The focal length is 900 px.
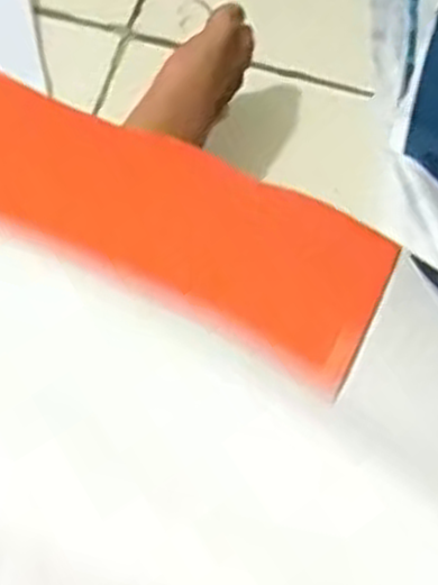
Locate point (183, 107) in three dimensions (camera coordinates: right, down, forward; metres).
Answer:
(-0.025, -0.130, 0.628)

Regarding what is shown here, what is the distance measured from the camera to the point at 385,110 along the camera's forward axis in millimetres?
719

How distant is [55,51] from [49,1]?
0.047 m

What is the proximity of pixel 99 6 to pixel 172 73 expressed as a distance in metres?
0.172

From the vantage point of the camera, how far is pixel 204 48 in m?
0.626

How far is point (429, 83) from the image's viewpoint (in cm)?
73.9

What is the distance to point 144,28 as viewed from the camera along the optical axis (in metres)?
0.750

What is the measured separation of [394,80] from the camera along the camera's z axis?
0.738 metres

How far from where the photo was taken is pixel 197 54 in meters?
0.624

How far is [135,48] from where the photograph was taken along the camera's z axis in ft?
2.397

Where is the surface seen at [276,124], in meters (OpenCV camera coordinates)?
(0.045, -0.134, 0.716)

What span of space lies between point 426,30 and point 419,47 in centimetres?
1.8

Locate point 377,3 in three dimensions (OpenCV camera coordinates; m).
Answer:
(0.135, -0.248, 0.780)

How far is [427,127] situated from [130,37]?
0.248 m

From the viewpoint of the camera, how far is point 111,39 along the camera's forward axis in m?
0.734

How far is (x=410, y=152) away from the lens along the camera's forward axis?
699 millimetres
